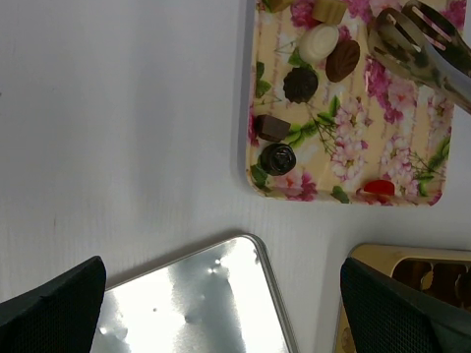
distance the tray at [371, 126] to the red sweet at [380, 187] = 0.057 m
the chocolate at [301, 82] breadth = 0.030 m
